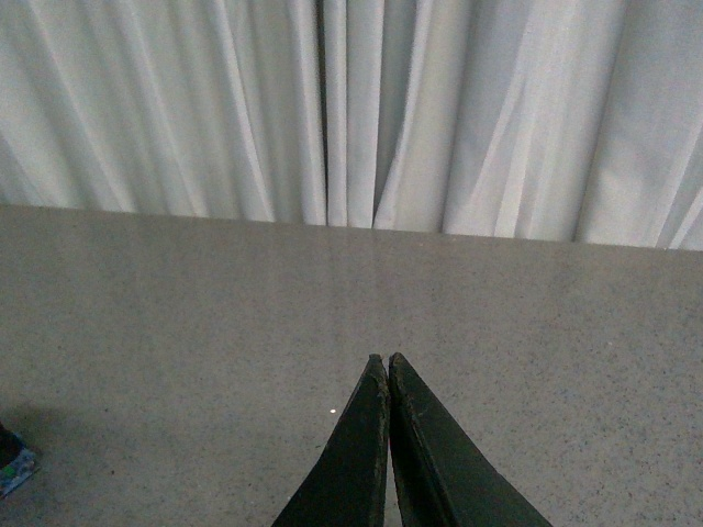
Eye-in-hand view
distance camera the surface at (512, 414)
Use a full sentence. Judging by eye, the surface at (512, 414) is 366 mm from the camera.
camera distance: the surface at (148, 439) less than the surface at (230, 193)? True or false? true
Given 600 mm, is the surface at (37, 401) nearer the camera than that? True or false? true
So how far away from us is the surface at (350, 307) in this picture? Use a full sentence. The estimated depth of the surface at (350, 307) from the camera is 501 mm.
